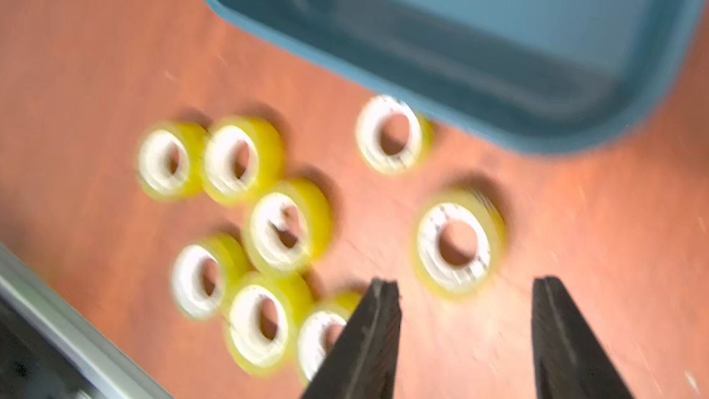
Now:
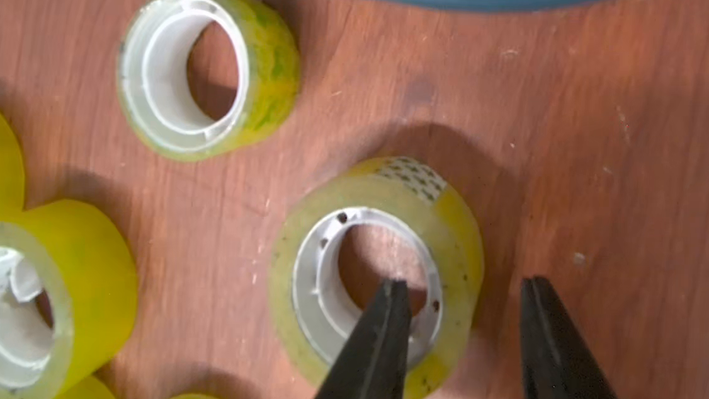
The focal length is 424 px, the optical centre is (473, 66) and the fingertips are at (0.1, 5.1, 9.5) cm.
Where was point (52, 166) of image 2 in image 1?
[296, 161]
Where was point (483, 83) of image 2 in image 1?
[518, 166]
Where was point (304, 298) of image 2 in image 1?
[424, 247]
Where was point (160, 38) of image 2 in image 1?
[376, 113]
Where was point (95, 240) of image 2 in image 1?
[318, 202]
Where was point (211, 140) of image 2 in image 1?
[390, 165]
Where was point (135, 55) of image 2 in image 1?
[364, 118]
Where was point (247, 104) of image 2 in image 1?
[413, 153]
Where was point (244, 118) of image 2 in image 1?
[410, 158]
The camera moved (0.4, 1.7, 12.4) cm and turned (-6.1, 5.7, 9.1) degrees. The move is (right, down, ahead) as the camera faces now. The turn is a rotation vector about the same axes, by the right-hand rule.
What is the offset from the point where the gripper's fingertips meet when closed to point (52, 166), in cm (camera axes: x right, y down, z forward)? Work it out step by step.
Same point in image 1: (296, 161)
Lens distortion: small
Without the rotation = (296, 161) rotated by (6.1, -5.7, -9.1) degrees = (263, 149)
Parallax in x = 263 − 52 = 211 px
Pixels from centre = 263 − 473 = -210 px
Depth = (focal length × move right − pixels from centre × move ahead) / parallax = (424 × 0.4 − (-210) × 12.4) / 211 = (169.6 − (-2604)) / 211 = 2773.6 / 211 = 13.1 cm
Right of the camera ≈ -13.0 cm
Down from the camera ≈ 2.9 cm
Offset = (right, down, depth) − fingertips = (-13.0, 2.9, 13.1) − (0.1, 5.1, 9.5) = (-13.1, -2.2, 3.6) cm
Would the fingertips close on that exact spot? no
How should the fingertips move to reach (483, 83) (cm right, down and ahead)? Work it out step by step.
Same point in image 1: (518, 166)
Lens distortion: small, but non-square pixels can throw off triangulation
Estimated depth ≈ 10.4 cm
Right of the camera = (x − centre x) × depth / focal length = (483 − 473) × 10.4 / 424 = 0.2 cm
Down from the camera = (y − centre y) × depth / focal length = (83 − 66) × 10.4 / 424 = 0.4 cm
Offset = (right, down, depth) − fingertips = (0.2, 0.4, 10.4) − (0.1, 5.1, 9.5) = (0.1, -4.7, 0.9) cm
Would the fingertips close on that exact spot? no
